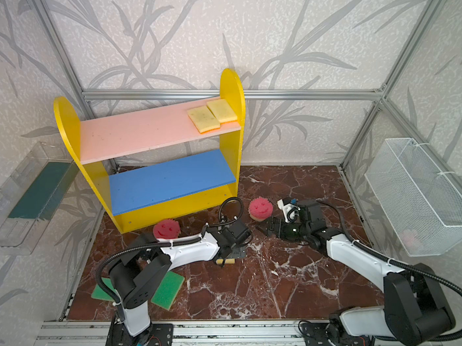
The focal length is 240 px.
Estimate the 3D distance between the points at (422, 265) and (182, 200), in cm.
73.1
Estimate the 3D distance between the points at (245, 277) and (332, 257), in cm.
35.5
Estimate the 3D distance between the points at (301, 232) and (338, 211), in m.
0.131
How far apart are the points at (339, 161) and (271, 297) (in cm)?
82.3
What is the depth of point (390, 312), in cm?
45.9
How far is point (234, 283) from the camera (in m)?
0.866
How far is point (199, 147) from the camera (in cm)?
120.3
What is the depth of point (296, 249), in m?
0.949
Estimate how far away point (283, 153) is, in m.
1.244
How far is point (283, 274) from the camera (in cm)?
88.4
